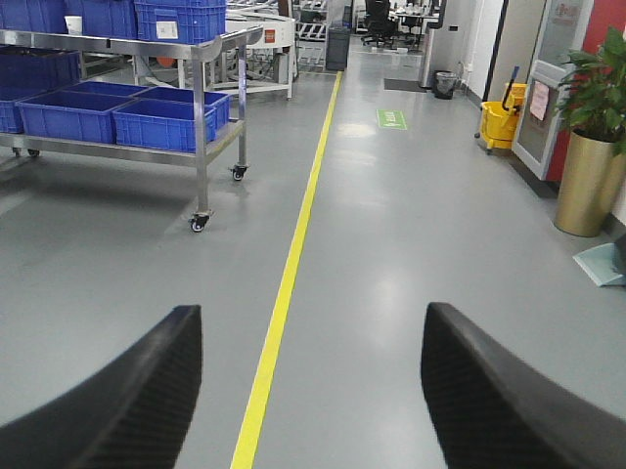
[INFO] distance camera to the spot at <478, 364> (meters): 0.09
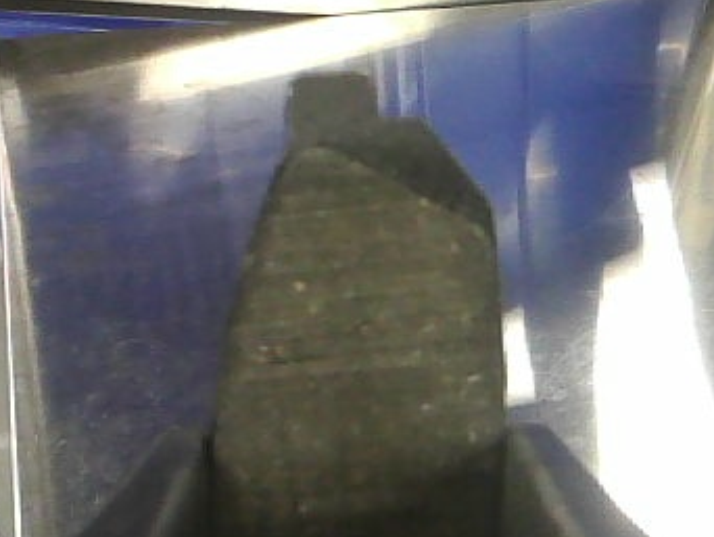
[INFO] distance camera to the spot at <608, 3> (meters): 0.75
